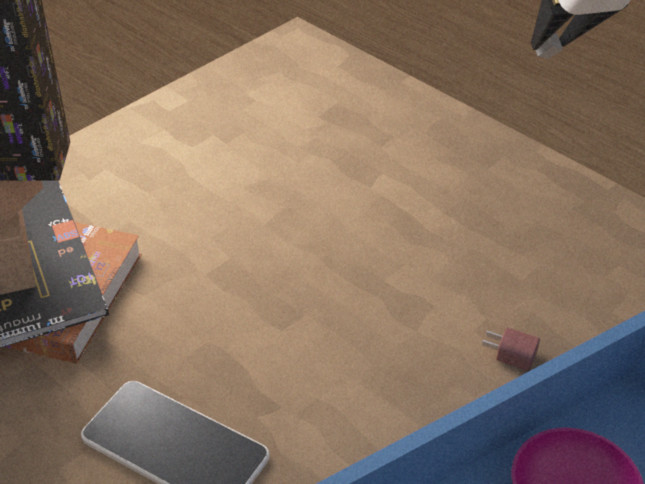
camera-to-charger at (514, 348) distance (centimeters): 91.5
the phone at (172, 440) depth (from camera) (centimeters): 85.5
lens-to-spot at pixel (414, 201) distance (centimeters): 110.2
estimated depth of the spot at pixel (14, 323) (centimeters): 91.2
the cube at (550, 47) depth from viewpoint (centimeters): 115.5
